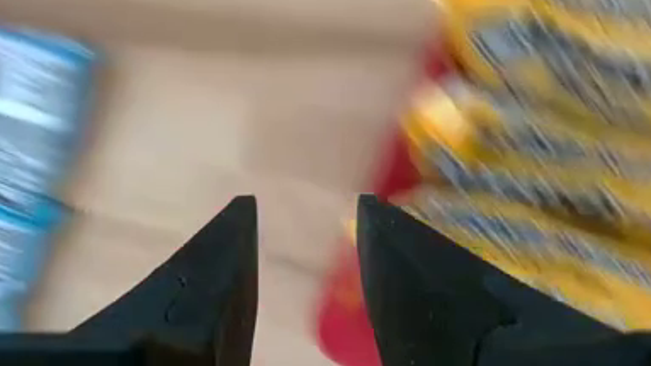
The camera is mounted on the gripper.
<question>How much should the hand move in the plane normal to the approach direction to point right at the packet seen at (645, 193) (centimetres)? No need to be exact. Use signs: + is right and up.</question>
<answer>[13, -4]</answer>
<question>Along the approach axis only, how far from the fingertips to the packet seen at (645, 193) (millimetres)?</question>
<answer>78</answer>
